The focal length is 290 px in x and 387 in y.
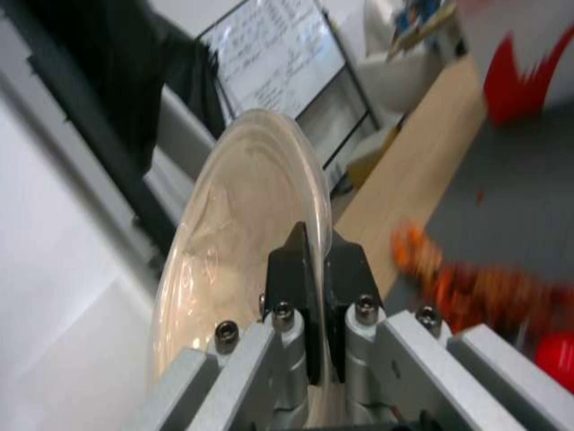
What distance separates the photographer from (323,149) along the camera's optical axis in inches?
119.09

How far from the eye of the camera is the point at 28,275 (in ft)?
1.304

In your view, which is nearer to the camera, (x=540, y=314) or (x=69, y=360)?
(x=540, y=314)

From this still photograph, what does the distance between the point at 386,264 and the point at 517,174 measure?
0.621 feet

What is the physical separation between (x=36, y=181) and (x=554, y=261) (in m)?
0.623

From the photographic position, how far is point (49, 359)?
1.314ft

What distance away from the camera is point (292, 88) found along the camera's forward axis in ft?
8.708

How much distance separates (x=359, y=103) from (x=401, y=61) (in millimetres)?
1494

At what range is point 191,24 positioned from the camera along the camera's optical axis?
2358 millimetres

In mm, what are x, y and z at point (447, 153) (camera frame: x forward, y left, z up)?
(530, -296, 89)

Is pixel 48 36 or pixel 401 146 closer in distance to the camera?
pixel 48 36

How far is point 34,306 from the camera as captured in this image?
399 mm

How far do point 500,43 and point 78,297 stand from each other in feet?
2.184

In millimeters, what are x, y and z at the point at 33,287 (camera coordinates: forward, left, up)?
(399, 351, -72)

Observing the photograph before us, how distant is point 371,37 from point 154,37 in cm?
203.6

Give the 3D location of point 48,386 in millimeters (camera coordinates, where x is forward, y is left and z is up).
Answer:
(382, 316, -167)

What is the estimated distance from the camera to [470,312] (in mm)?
258

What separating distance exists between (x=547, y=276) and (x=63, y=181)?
61.4 centimetres

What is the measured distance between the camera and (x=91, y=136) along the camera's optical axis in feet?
1.813

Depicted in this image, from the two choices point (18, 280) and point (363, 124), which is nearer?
point (18, 280)

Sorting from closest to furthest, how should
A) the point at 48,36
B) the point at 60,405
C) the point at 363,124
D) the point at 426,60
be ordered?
the point at 60,405, the point at 48,36, the point at 426,60, the point at 363,124

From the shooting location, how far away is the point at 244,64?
243.9cm

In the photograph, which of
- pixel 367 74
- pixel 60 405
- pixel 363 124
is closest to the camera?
pixel 60 405
